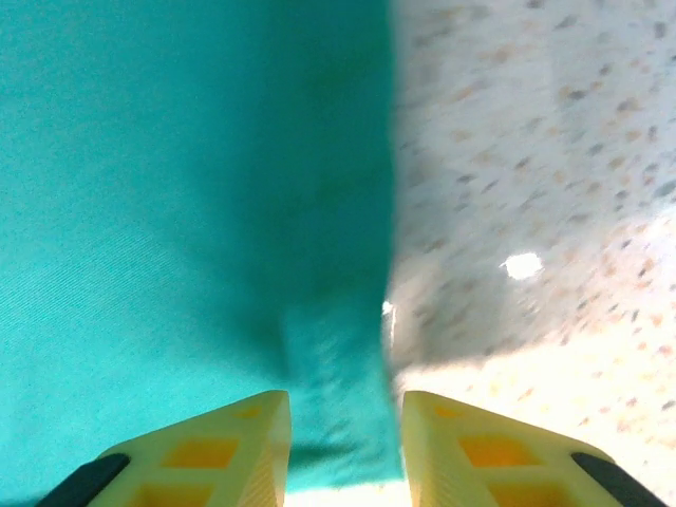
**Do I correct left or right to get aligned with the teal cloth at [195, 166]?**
left

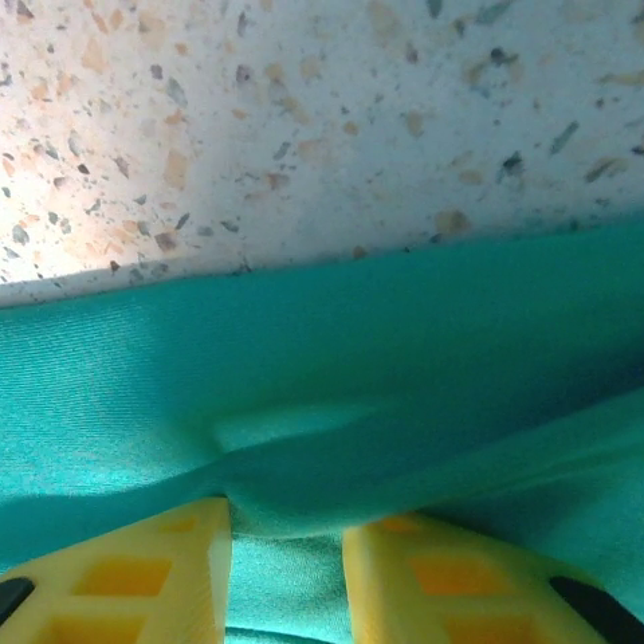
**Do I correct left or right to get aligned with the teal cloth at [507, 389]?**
right

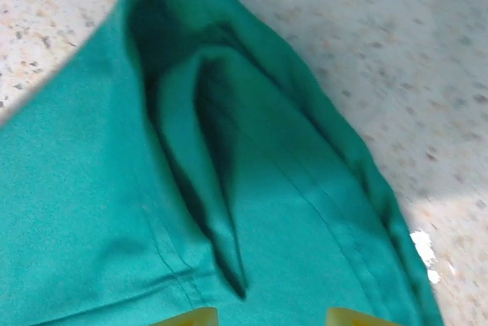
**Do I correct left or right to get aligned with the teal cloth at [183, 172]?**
left

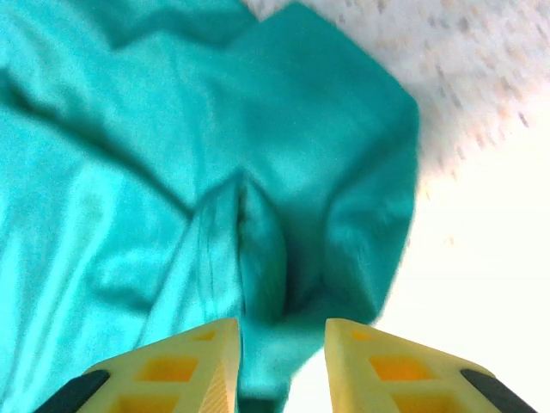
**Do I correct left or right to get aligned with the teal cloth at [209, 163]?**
left

